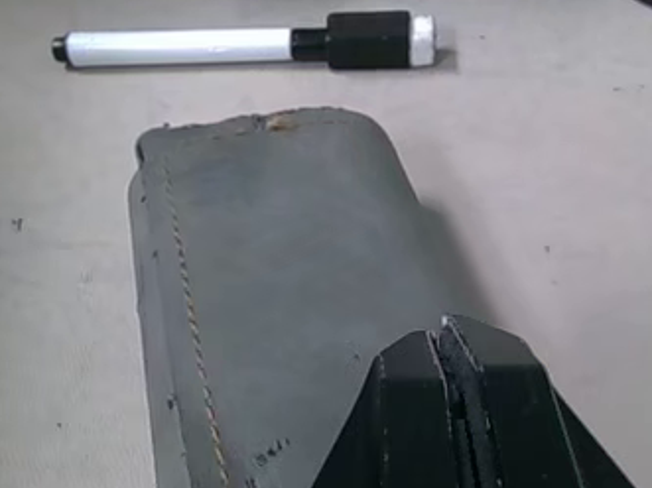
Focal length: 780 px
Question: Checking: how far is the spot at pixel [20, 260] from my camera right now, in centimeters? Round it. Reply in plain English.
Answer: The spot at pixel [20, 260] is at a depth of 17 centimeters.

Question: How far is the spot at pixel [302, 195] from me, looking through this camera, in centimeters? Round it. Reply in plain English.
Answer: The estimated depth of the spot at pixel [302, 195] from the camera is 14 centimeters.

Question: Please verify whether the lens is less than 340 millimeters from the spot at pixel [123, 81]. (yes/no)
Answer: Yes.

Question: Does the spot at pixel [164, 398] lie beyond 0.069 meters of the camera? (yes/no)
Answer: Yes.

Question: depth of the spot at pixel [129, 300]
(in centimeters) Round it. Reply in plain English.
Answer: The spot at pixel [129, 300] lies at roughly 16 centimeters from the camera.

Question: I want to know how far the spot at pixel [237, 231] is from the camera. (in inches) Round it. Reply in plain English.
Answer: Seen from the camera, the spot at pixel [237, 231] lies at a depth of 5 inches.

